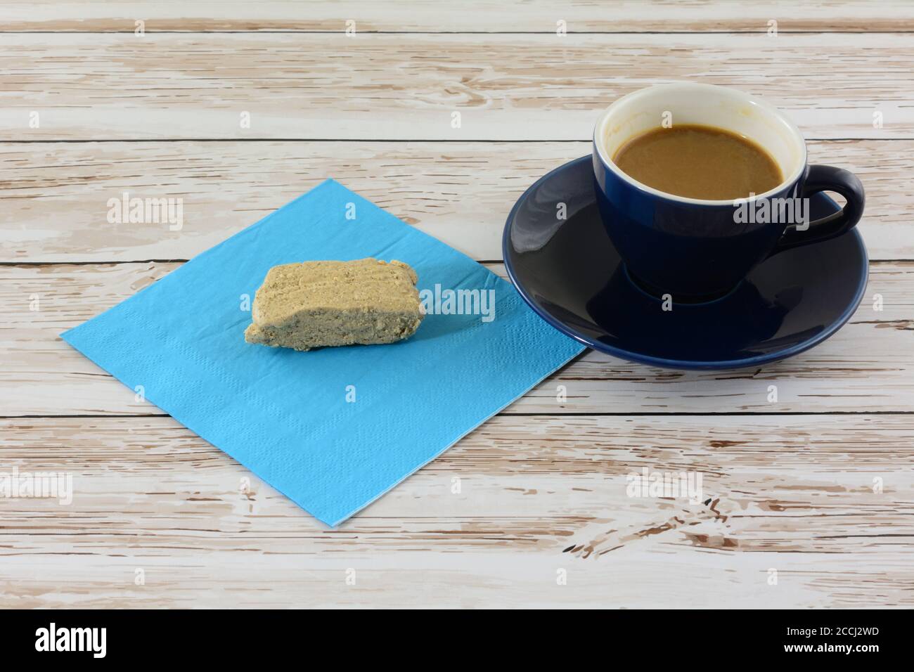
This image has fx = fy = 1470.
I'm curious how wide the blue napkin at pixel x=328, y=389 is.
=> approx. 12.2 cm
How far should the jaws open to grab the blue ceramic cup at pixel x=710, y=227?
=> approx. 7.6 cm
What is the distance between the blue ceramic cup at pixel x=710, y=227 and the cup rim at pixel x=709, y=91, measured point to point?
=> approx. 6.8 cm
